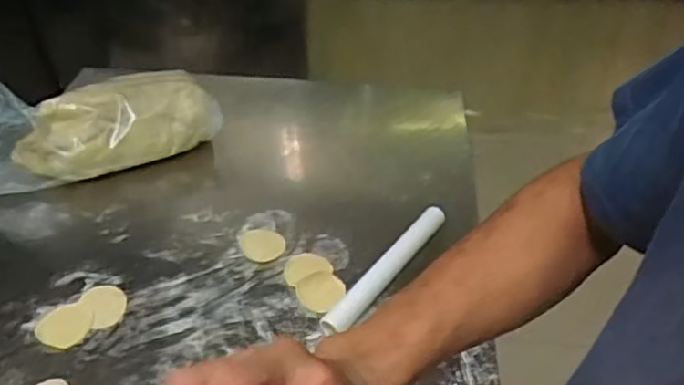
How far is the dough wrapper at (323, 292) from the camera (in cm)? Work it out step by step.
Edge pixels: (303, 306), (335, 274)
Real span ≈ 6.1 cm
Apparent span = sqrt((335 - 303)^2 + (306 - 274)^2) = 45 px
Focal length ≈ 600 px
Distance from the camera = focal length * real span / apparent span = 600 * 6.1 / 45 = 81.3 cm
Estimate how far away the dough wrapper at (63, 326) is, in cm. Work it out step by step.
Edge pixels: (35, 325), (92, 325)
Real span ≈ 7.2 cm
Apparent span = 92 - 35 = 57 px
Distance from the camera = focal length * real span / apparent span = 600 * 7.2 / 57 = 75.8 cm
